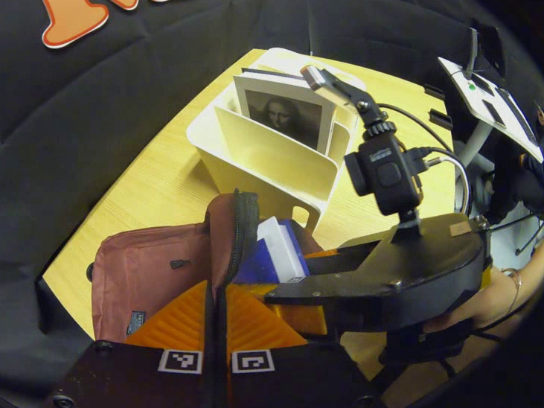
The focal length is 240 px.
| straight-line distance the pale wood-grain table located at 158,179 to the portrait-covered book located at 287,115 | 349 millimeters |
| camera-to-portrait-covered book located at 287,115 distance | 355 millimeters |
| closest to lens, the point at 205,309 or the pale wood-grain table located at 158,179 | The point at 205,309 |
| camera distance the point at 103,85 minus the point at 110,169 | -151 millimeters |
